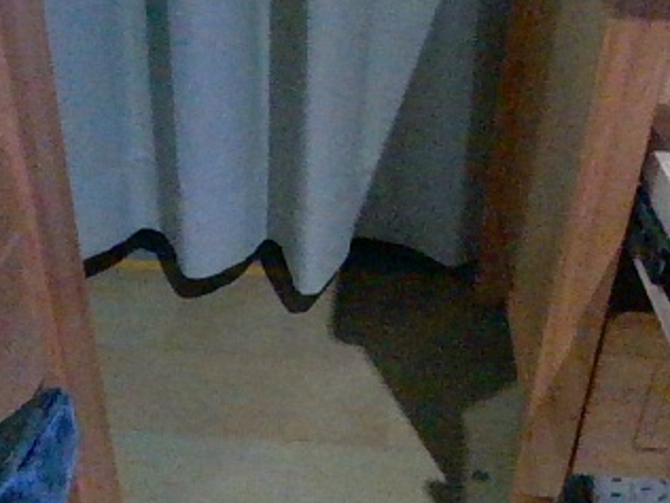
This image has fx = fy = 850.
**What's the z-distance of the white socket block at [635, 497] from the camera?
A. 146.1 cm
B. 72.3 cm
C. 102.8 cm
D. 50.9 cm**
B. 72.3 cm

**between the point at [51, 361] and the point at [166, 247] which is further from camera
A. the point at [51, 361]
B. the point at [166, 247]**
B. the point at [166, 247]

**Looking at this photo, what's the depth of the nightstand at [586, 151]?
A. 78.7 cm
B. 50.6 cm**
B. 50.6 cm

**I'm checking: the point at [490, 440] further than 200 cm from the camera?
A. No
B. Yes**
A. No

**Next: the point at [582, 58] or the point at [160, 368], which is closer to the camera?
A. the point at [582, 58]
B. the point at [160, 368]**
A. the point at [582, 58]

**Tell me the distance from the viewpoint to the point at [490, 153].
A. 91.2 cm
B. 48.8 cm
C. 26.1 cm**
A. 91.2 cm

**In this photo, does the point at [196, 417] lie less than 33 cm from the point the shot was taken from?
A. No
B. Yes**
A. No

